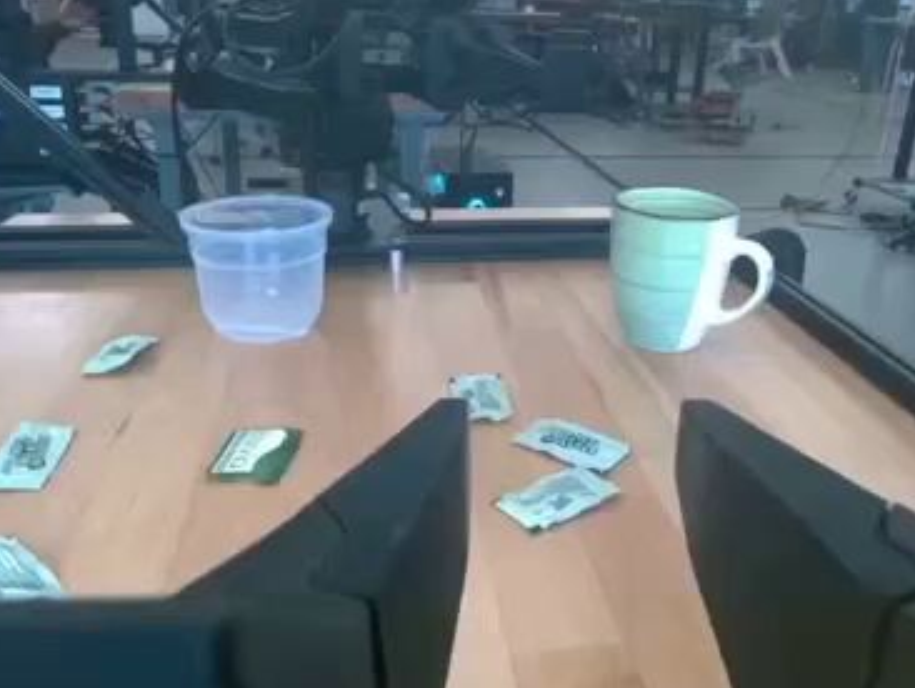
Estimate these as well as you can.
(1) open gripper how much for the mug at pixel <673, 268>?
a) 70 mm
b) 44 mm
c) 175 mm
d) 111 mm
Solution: d) 111 mm
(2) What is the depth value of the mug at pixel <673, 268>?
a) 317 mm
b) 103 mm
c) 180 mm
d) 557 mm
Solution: d) 557 mm
